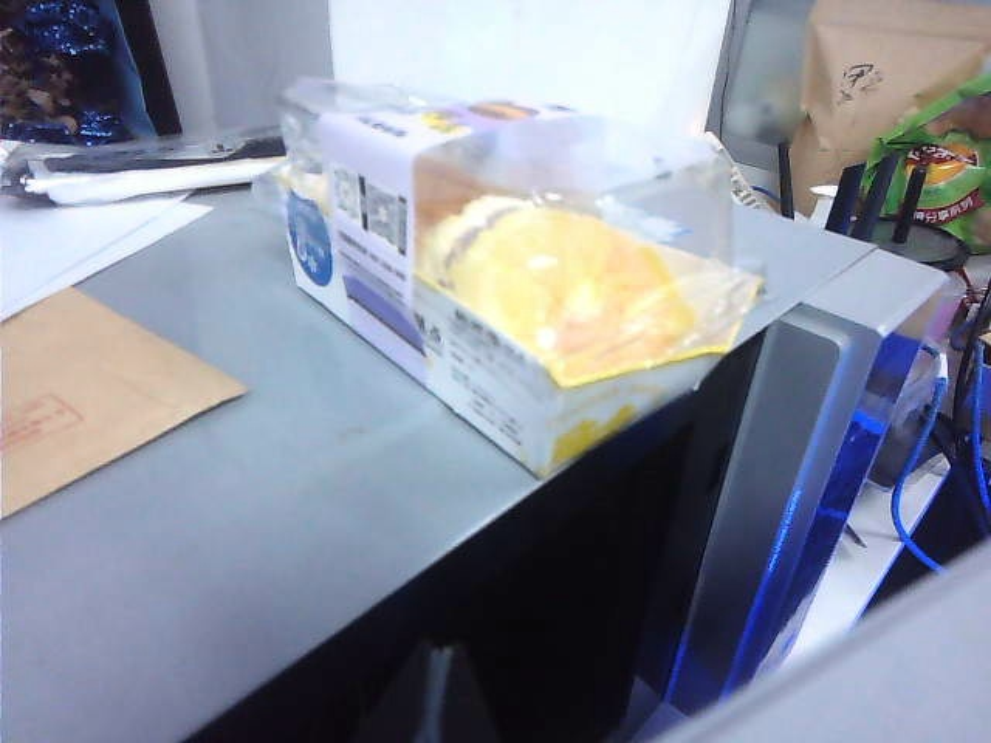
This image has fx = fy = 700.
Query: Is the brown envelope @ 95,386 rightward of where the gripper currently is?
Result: no
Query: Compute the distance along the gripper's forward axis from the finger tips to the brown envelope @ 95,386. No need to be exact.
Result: 0.09 m
